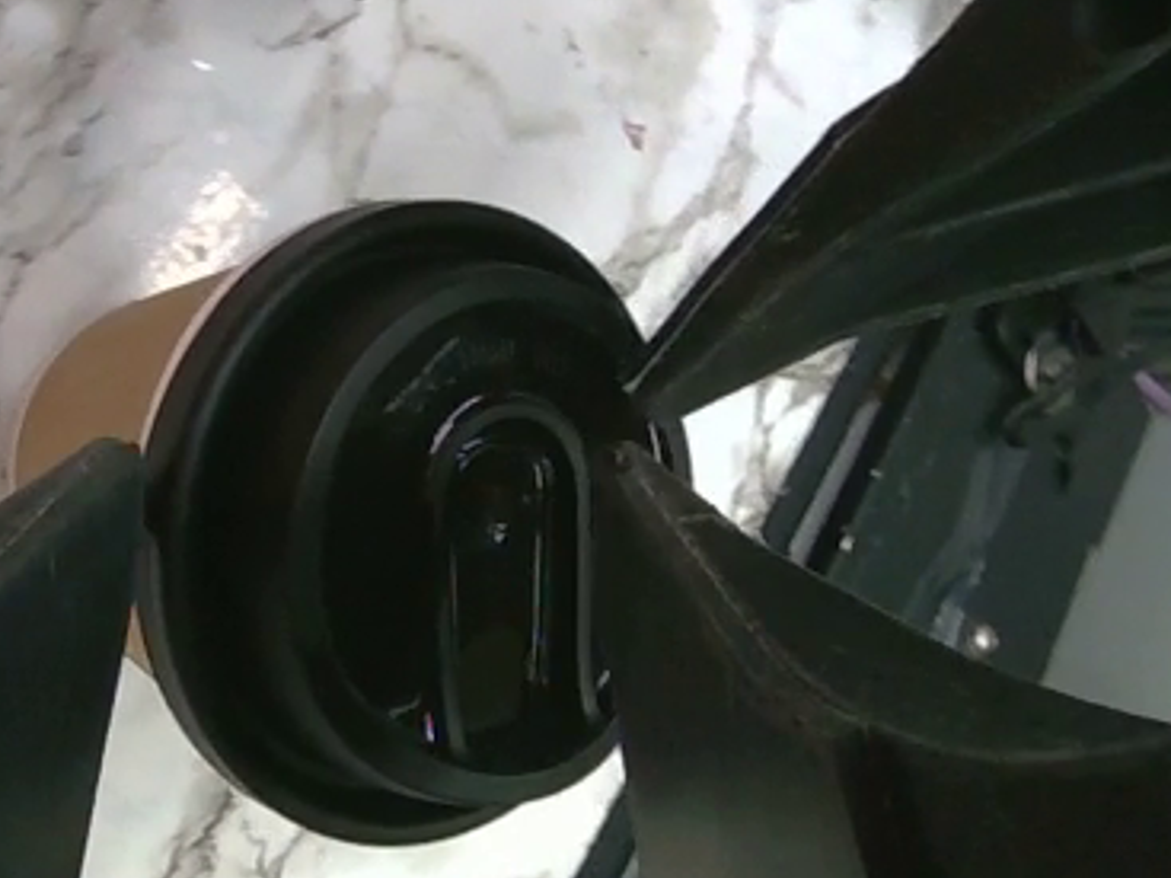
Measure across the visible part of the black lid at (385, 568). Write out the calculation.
True span: about 8.3 cm
Endpoints: (322, 828), (475, 208)
Span in pixels = sqrt((475 - 322)^2 + (828 - 208)^2) = 639 px
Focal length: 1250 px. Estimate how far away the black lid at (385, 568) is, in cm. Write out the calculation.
Depth = focal length * true span / span in pixels = 1250 * 8.3 / 639 = 16.2 cm
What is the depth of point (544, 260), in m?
0.18
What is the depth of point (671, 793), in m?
0.11
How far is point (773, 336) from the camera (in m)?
0.15
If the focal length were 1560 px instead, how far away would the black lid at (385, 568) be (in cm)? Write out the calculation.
Depth = focal length * true span / span in pixels = 1560 * 8.3 / 639 = 20.3 cm
